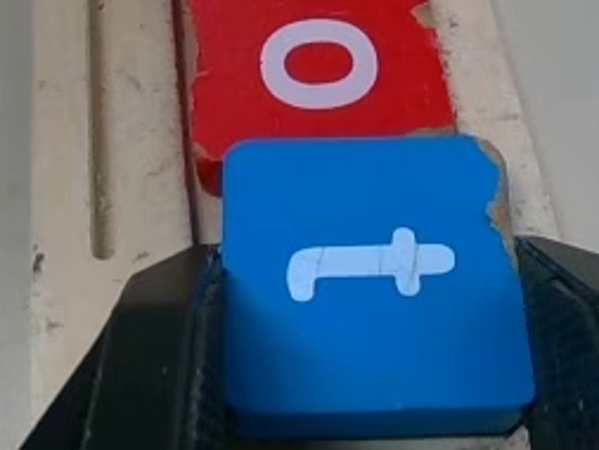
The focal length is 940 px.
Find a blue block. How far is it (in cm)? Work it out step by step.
Pixel: (351, 346)
Edge pixels: (374, 140), (381, 436)
Span in pixels = sqrt((381 - 374)**2 + (436 - 140)**2) = 296 px
Physical span ~ 3.0 cm
Distance = focal length * physical span / span in pixels = 940 * 3.0 / 296 = 9.5 cm
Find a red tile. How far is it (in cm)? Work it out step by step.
Pixel: (316, 43)
Edge pixels: (192, 80), (428, 29)
Span in pixels = sqrt((428 - 192)**2 + (80 - 29)**2) = 241 px
Physical span ~ 2.8 cm
Distance = focal length * physical span / span in pixels = 940 * 2.8 / 241 = 10.9 cm
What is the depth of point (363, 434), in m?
0.09
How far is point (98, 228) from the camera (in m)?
0.11
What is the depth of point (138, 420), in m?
0.07
